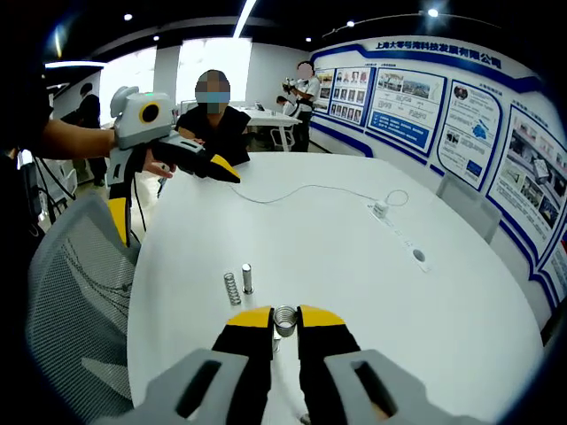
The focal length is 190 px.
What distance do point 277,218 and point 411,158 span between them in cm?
228.5

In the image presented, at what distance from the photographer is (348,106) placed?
9.042 feet

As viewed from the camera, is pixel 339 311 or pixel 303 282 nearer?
pixel 339 311

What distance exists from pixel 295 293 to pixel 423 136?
7.771ft

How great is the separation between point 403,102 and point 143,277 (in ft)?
9.24

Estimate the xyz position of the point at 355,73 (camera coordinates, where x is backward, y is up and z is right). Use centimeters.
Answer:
(-232.7, 250.6, 118.4)

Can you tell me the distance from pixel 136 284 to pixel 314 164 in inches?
28.77

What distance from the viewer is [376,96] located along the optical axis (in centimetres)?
212.7

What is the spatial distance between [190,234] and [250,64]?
15.548 ft

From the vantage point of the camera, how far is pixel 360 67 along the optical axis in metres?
2.18

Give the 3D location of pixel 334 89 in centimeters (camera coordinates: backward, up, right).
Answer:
(-298.3, 258.2, 94.7)

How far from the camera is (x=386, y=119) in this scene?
2.09 metres

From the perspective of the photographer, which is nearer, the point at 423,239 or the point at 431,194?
the point at 423,239

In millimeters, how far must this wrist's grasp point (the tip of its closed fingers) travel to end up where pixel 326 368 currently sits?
79

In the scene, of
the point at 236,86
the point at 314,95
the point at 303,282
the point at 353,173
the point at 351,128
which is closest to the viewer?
the point at 303,282

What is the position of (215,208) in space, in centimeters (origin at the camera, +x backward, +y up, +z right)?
(-42.3, 2.6, -16.9)

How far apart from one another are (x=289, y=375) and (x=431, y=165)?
236.1 cm

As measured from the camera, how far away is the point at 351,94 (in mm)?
2592

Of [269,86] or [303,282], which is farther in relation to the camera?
[269,86]

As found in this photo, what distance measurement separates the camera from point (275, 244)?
353 mm

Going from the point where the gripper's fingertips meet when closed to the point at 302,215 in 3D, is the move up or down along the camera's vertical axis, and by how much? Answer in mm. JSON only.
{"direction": "up", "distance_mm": 71}

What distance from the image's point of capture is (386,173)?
32.74 inches

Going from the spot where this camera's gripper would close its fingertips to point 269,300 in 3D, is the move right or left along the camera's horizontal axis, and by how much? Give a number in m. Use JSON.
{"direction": "left", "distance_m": 0.029}

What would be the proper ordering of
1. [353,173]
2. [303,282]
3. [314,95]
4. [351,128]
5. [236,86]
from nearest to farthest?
[303,282]
[353,173]
[314,95]
[351,128]
[236,86]

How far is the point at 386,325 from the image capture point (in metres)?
0.23

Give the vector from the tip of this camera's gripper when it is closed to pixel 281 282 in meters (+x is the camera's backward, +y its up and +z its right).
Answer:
(-0.162, -0.038, -0.013)

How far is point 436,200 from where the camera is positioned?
699 millimetres
